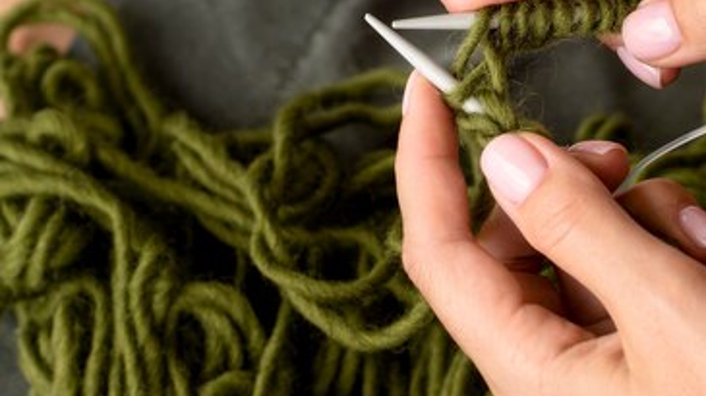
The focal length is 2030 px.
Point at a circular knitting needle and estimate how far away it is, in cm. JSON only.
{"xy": [422, 62], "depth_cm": 44.2}
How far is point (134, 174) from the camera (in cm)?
49.6
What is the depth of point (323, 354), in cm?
48.5
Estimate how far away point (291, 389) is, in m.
0.479
